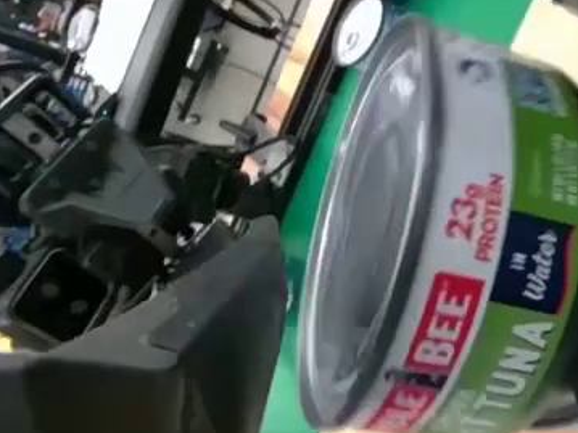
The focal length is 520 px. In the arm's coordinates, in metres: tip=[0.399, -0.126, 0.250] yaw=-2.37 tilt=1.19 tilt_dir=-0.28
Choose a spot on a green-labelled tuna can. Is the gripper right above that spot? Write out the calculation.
Green-labelled tuna can: at (469, 234)
Spot straight below the gripper: (413, 240)
Error right in the picture ≈ 0.026 m
Error up in the picture ≈ -0.012 m
Picture right, in the arm's axes = (cos(yaw), sin(yaw)) = (cos(-2.37), sin(-2.37)) = (-0.717, -0.697)
Picture up, in the arm's axes = (-sin(yaw), cos(yaw)) = (0.697, -0.717)
Move = error right · picture right + error up · picture up = 0.026 · (-0.717, -0.697) + (-0.012) · (0.697, -0.717) = (-0.027, -0.010) m
Goal = tip + move = (0.399, -0.126) + (-0.027, -0.010) = (0.372, -0.136) m
Length of the move = √((-0.027)² + (-0.010)²) = 0.029 m
Lined up (within 0.02 m)? 0.029 ≥ 0.02, so no
